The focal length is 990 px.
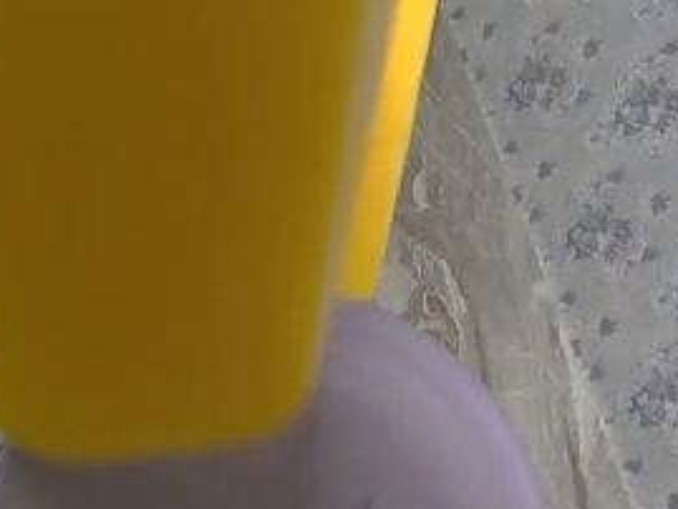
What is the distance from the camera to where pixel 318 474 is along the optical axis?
74 mm

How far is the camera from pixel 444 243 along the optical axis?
0.605 metres

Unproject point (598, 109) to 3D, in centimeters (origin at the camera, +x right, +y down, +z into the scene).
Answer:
(17.2, -9.7, 67.4)

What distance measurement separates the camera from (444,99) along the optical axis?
682 millimetres

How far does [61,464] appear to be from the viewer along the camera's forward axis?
0.073 metres

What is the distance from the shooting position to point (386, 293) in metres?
0.545

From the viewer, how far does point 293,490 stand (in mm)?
73

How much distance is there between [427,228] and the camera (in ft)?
1.968

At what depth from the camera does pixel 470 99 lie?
27.86 inches

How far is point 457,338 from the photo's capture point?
1.876 feet
